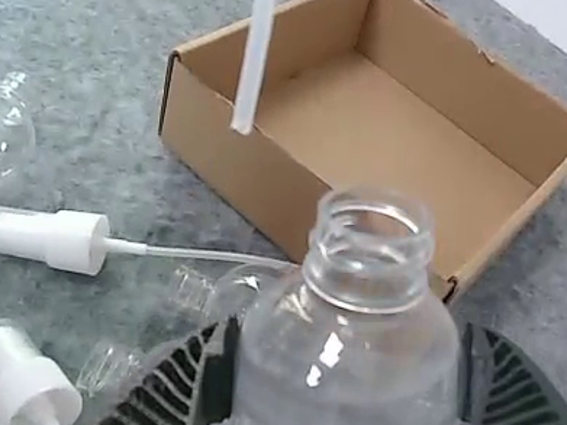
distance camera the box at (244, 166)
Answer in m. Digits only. 0.267
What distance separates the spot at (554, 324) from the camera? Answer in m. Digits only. 0.282
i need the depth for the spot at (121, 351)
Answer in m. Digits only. 0.239
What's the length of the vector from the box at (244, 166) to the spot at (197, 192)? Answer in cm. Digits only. 3.5
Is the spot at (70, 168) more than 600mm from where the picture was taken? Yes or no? no
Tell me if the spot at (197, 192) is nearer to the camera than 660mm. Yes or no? yes
